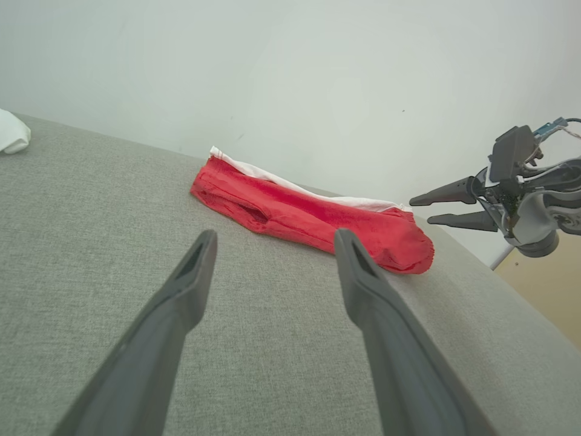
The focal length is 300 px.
Question: How far from the spot at <575, 99> is the spot at <318, 277>? Use centimetres.
Answer: roughly 120.6 cm

Question: What's the 3D distance the spot at <230, 191> to the spot at <373, 305>? Use centimetres.
Answer: My estimate is 25.6 cm.

Question: If you stretched a string from the spot at <275, 20> straight to the spot at <88, 148>, how long would it be? Use centimetres.
Answer: Best guess: 44.4 cm.

Question: Camera-to-spot at <524, 365> range? Use centimetres.
Answer: Around 34.2 cm.

Question: Give the depth of the spot at <230, 191> relative to the camera. Use centimetres.
Answer: It's 31.3 cm away.

Question: Is the spot at <88, 148> at less than 19 cm from the camera?
Answer: No.

Question: What depth would a depth sensor at the camera report for the spot at <318, 277>? Use centimetres.
Answer: Maybe 29.2 cm.

